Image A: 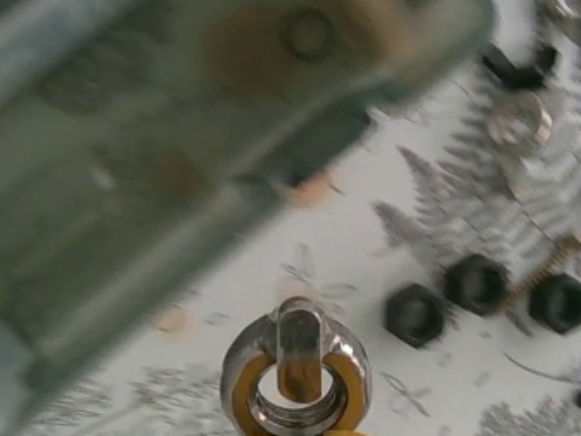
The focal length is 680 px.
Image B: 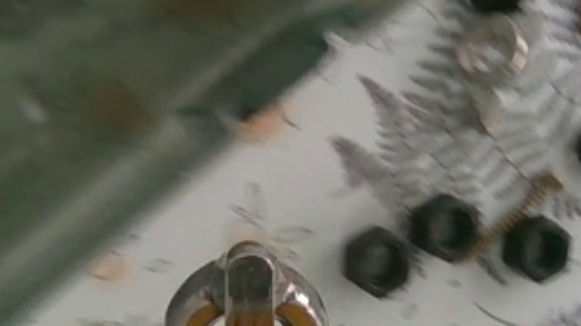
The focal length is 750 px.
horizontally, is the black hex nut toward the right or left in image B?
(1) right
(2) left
(1)
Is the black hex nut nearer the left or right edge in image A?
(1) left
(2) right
(2)
